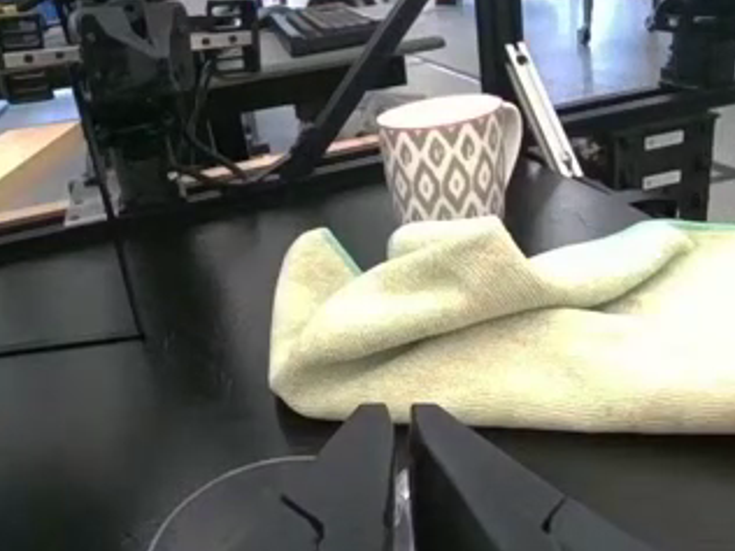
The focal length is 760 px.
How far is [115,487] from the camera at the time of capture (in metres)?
0.35

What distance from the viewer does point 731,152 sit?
3163mm

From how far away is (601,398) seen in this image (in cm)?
34.4

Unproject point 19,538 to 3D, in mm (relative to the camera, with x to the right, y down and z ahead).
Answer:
(-158, 119, 327)

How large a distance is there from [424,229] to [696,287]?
163 millimetres

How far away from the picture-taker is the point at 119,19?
1.627 ft

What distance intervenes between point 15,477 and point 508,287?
10.49 inches

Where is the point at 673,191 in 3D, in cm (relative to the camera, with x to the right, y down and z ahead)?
(33.1, -9.0, 83.9)

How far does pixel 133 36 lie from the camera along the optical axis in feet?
1.60

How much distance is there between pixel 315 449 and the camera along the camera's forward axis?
0.36 m

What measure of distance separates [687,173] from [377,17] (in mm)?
533

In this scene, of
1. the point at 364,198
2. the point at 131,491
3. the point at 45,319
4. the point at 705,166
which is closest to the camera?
the point at 131,491

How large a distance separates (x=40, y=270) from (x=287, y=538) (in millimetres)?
626

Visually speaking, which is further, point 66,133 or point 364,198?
point 364,198

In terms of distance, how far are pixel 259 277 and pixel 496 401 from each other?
253mm

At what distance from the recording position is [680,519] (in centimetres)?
29.6

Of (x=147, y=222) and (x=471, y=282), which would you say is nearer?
(x=471, y=282)

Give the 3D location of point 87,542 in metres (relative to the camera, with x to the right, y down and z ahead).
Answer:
(-0.124, 0.118, 0.321)

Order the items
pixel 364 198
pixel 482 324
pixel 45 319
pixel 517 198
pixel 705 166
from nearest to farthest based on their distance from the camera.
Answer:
1. pixel 482 324
2. pixel 45 319
3. pixel 517 198
4. pixel 364 198
5. pixel 705 166

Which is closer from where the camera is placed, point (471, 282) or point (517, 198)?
point (471, 282)

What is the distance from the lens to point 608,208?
0.59m

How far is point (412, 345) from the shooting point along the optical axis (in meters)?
0.38

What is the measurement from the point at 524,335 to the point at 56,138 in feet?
0.92
